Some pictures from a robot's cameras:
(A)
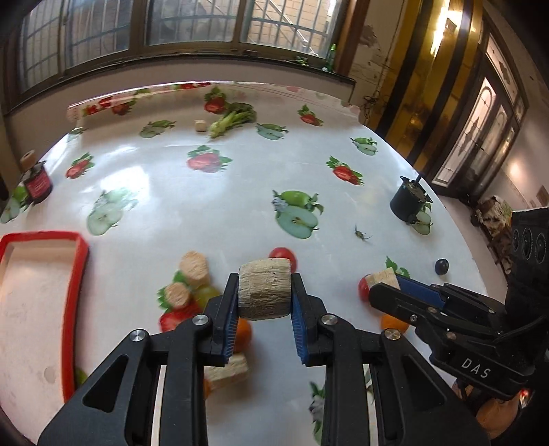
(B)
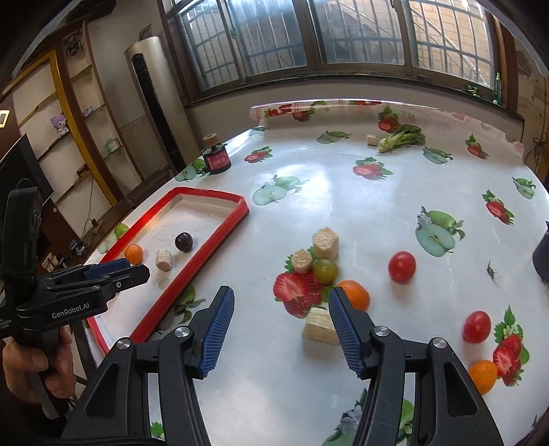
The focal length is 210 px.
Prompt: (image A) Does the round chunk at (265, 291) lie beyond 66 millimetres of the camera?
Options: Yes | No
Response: Yes

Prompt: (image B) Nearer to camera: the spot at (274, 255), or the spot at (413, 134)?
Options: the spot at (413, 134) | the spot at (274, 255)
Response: the spot at (274, 255)

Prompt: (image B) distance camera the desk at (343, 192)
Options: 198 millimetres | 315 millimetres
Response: 315 millimetres

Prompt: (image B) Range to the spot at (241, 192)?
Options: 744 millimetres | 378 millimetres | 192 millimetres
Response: 378 millimetres

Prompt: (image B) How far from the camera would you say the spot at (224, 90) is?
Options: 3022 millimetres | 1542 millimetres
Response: 1542 millimetres

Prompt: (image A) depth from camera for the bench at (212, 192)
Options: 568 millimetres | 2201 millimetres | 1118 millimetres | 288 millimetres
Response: 288 millimetres

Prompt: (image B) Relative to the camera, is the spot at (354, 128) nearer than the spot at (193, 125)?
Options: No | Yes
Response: Yes

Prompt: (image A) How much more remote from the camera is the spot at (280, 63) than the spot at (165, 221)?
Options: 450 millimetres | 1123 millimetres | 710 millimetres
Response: 710 millimetres

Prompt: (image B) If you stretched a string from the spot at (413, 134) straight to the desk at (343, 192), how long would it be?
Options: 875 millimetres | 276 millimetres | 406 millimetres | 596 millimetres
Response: 276 millimetres

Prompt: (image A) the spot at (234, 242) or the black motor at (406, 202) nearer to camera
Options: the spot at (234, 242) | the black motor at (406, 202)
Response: the spot at (234, 242)

